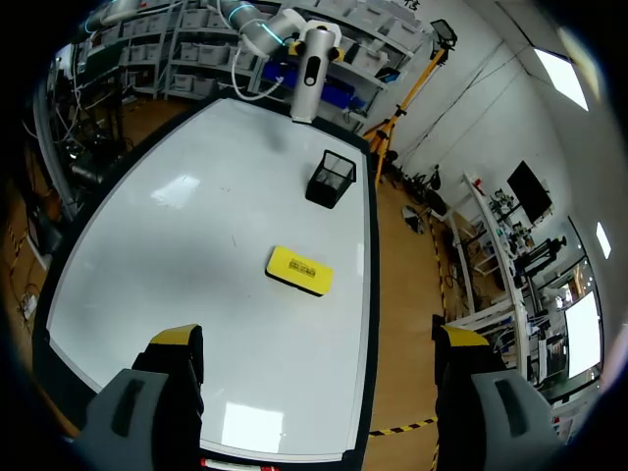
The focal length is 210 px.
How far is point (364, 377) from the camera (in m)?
0.30
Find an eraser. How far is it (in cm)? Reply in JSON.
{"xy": [298, 271], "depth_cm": 33.2}
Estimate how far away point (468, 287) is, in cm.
167.8
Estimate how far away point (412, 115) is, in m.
1.94
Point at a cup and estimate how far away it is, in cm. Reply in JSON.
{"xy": [331, 180], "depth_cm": 41.0}
